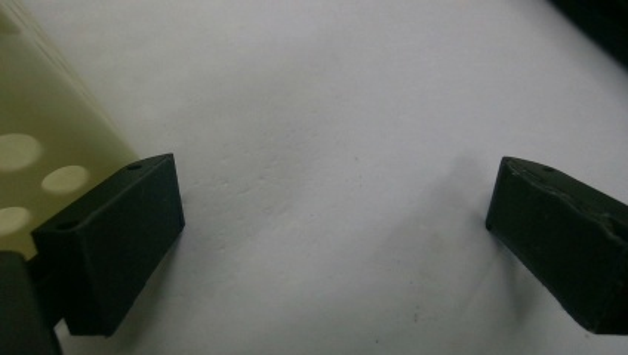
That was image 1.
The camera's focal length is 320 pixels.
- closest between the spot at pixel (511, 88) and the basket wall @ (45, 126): the basket wall @ (45, 126)
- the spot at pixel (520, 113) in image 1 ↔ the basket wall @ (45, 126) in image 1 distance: 5.5 in
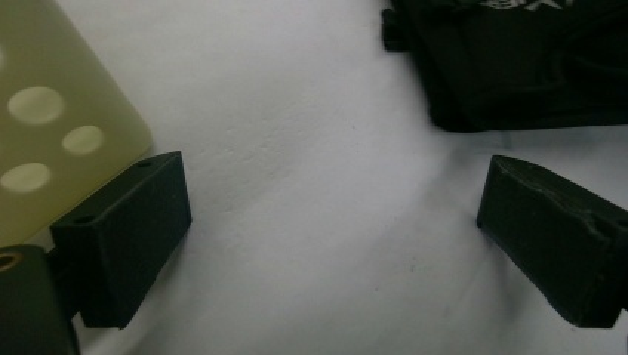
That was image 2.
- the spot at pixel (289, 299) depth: 3.5 in
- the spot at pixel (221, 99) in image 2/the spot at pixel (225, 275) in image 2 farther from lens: the spot at pixel (221, 99) in image 2
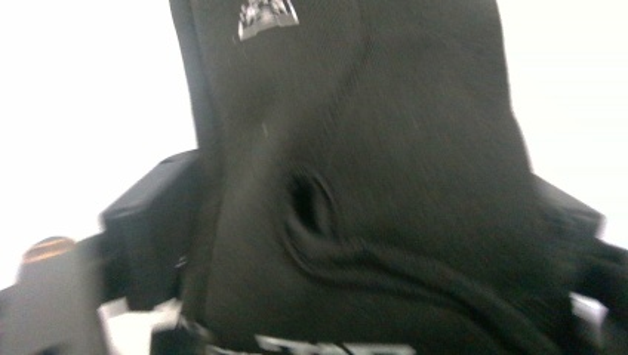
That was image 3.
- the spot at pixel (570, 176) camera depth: 3.8 in
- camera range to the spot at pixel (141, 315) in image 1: 3.4 in
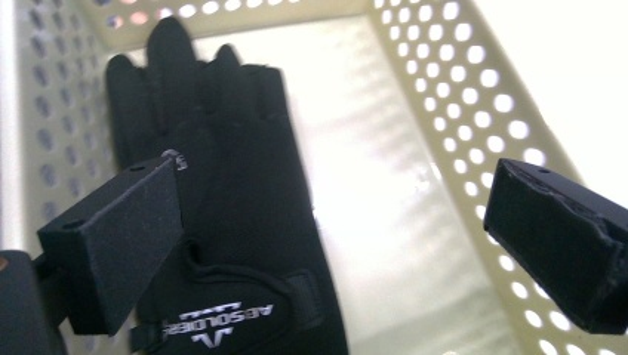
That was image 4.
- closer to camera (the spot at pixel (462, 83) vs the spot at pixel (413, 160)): the spot at pixel (462, 83)
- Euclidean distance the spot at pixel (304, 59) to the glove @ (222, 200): 4.6 in
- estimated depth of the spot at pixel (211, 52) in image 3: 4.3 in
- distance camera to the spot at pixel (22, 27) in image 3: 4.8 in
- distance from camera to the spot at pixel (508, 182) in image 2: 3.1 in
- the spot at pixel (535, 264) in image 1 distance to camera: 2.8 in
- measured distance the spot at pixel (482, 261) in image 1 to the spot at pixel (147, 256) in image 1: 3.5 in
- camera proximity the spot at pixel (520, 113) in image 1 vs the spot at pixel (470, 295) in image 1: the spot at pixel (470, 295) in image 1
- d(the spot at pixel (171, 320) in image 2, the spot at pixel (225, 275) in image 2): 0.7 in
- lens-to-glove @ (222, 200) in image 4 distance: 6.9 in
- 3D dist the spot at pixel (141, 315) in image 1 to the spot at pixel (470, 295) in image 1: 3.6 in
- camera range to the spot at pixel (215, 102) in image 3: 4.0 in
